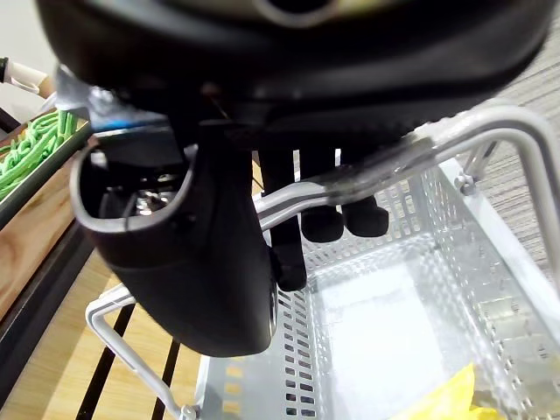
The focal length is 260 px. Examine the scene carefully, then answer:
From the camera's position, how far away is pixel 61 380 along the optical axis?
0.284 meters

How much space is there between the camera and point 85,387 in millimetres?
304

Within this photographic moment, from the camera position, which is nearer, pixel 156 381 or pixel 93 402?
pixel 156 381

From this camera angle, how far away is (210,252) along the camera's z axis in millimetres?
61

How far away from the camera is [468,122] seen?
7.5cm

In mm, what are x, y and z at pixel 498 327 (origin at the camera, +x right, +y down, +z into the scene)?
(171, 92, 212)

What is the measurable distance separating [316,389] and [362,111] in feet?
1.208

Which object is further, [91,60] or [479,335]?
[479,335]

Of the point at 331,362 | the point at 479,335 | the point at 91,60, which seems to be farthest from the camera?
the point at 331,362

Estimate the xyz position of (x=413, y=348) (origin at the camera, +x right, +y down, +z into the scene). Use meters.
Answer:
(0.150, 0.158, 0.312)

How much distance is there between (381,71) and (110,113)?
0.053 meters

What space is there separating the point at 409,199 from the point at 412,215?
0.093 ft

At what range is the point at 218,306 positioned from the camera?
0.239 ft

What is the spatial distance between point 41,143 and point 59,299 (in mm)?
235

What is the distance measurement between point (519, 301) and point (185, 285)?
0.636 ft

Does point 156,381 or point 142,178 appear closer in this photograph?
point 142,178

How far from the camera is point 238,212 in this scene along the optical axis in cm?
6.7

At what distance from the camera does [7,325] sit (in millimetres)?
246

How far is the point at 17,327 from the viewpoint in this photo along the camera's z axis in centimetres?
25.2

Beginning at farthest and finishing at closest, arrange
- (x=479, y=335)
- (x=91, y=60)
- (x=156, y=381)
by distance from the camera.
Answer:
(x=479, y=335) > (x=156, y=381) > (x=91, y=60)

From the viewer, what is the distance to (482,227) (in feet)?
0.588

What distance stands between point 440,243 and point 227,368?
27.3 cm

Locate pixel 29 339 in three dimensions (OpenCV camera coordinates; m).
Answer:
(-0.256, 0.126, 0.260)
